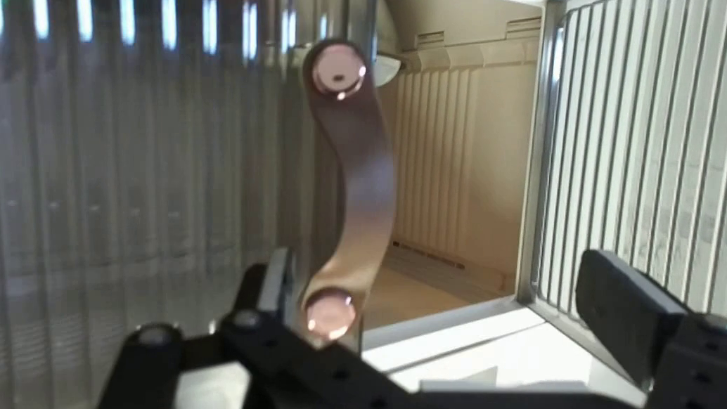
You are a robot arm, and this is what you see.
By how much does the camera's distance to the spot at pixel <682, 331> exceed its distance to the spot at pixel <702, 388> in inches? Answer in a sentence. Relative to the camera, the spot at pixel <682, 331> is deeper than the spot at pixel <702, 388> by 1.0 in.
Give me the direct distance from the spot at pixel <682, 331> to the spot at pixel <551, 15>. Use inches. Answer in a sentence. The direct distance between the spot at pixel <682, 331> and the spot at pixel <551, 15> works out to 10.8 in.
Ranking the spot at pixel <626, 275> and the spot at pixel <391, 109> by distance from the camera, which comes out farther? Answer in a sentence. In this photo, of the spot at pixel <626, 275> and the spot at pixel <391, 109>, the more distant one is the spot at pixel <391, 109>.
Depth check: is the spot at pixel <503, 124> in front of the spot at pixel <639, 306> from the camera's point of view? no
Tell me the distance between the camera and the spot at pixel <551, 15>. Use inches. Answer in a sentence. From the viewpoint of this photo, the spot at pixel <551, 15> is 13.4 in away.
